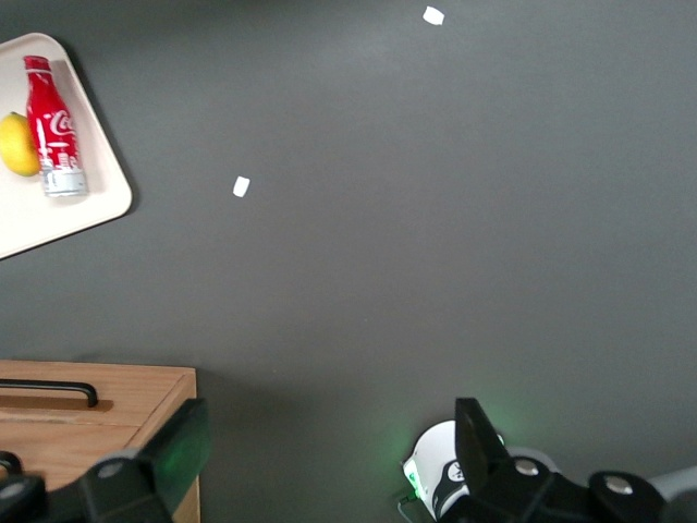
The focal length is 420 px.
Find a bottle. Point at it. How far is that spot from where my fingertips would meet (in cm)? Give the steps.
Where the fingertips would meet: pixel (327, 406), depth ~ 15.5 cm
Bottle: pixel (49, 119), depth ~ 57.4 cm
Forward = object depth - fingertip depth = 57.4 - 15.5 = 41.9 cm
Right of the fingertips ~ -41.0 cm
Down from the fingertips ~ -25.1 cm
Distance = sqrt(forward**2 + right**2 + down**2) = sqrt(41.9**2 + (-41.0)**2 + (-25.1)**2) = 63.8 cm
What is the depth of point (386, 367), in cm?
72.8
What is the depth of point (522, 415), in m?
0.76
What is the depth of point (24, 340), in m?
0.69
